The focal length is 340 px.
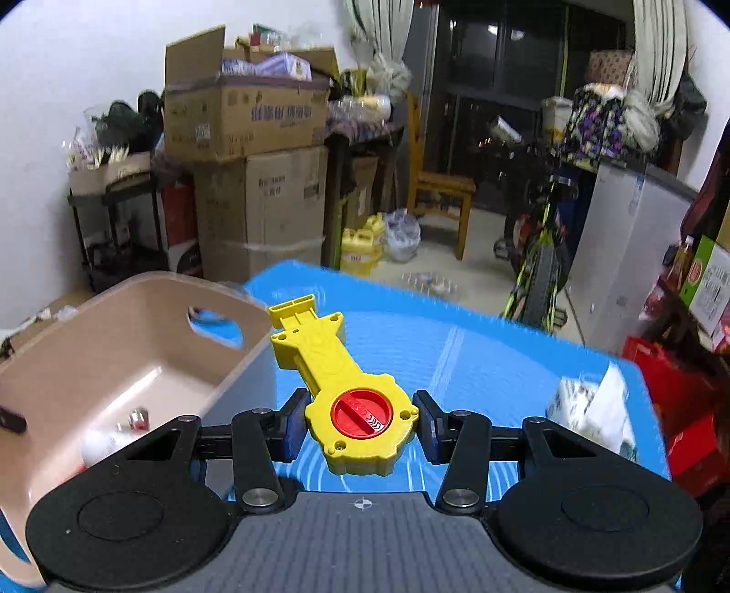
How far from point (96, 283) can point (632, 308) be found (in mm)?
2044

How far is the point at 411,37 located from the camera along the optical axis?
4.965 ft

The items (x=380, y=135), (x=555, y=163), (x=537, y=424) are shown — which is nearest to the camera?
(x=537, y=424)

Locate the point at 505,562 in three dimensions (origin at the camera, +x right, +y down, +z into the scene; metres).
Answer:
(0.022, 0.038, 0.040)

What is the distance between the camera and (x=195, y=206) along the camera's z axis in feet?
3.196

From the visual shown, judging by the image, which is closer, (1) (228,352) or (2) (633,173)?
(1) (228,352)

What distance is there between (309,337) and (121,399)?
0.989 ft

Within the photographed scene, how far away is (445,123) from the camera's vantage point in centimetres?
250.2

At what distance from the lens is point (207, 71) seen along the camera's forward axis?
0.598 m

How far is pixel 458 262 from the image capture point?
72.95 inches

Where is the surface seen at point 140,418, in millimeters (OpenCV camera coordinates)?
(-214, 93, 266)

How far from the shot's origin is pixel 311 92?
0.881m

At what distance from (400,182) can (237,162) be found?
126.3cm

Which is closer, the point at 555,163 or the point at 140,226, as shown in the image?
the point at 140,226

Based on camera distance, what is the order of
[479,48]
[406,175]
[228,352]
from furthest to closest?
[479,48] → [406,175] → [228,352]

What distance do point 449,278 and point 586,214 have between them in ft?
2.930

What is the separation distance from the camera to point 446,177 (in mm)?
1892

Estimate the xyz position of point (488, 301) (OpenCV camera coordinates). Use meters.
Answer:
(0.574, -0.089, 1.498)

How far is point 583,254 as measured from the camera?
1.473 m

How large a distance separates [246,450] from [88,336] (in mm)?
314

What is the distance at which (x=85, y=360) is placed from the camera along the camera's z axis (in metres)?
0.261

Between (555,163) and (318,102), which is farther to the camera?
(555,163)

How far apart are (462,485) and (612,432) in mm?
261
